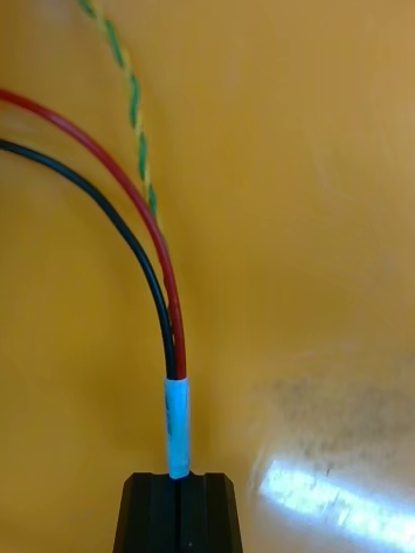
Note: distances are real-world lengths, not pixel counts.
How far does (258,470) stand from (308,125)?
0.081 m

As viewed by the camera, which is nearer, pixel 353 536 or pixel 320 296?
pixel 320 296

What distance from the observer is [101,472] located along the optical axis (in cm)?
11.6

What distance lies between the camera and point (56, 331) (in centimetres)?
10.3

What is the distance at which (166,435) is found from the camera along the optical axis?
0.369 ft

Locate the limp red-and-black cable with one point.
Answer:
[179, 420]

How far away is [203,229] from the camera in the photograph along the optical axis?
3.77 inches

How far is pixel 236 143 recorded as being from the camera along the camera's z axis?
9.0 centimetres

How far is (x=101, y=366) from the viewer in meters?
0.106

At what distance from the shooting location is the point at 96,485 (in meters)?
0.118

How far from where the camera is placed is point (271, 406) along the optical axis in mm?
109

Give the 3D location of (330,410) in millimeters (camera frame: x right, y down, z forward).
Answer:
(28, 31, 110)

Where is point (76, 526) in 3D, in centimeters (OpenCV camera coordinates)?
(-3.5, 6.7, 12.2)

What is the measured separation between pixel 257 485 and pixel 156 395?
0.116 feet

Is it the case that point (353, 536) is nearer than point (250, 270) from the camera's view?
No

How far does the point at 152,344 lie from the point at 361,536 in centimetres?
7.5

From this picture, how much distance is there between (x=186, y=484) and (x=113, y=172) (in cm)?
6.7

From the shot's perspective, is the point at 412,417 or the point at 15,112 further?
the point at 412,417
